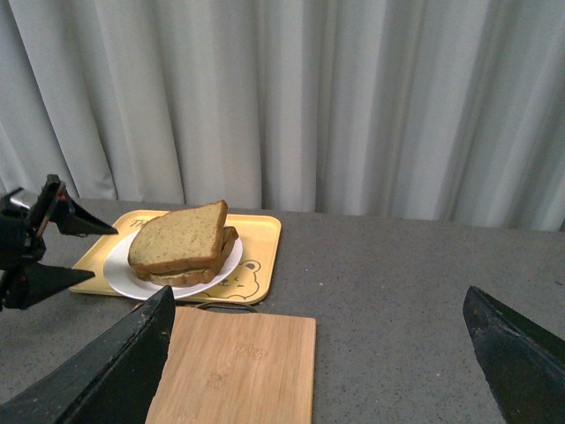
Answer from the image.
Report the depth difference of the surface at (x=31, y=115) with respect to the surface at (x=249, y=15). I need it in mm. Roughly is fine.
roughly 113 millimetres

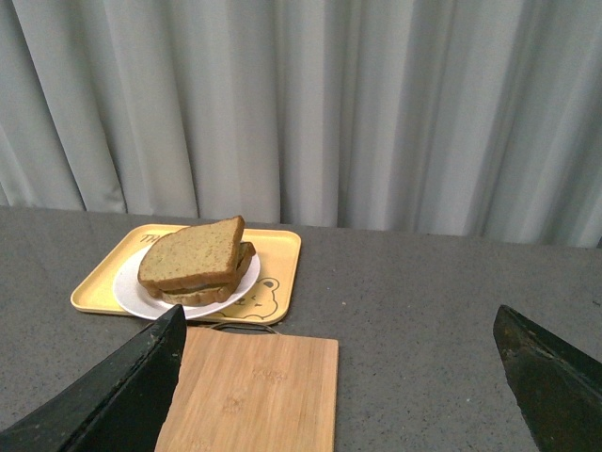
Report the depth difference of the surface at (x=538, y=214) with respect to the surface at (x=565, y=293). I need it in mm. Roughly is fine.
roughly 103 millimetres

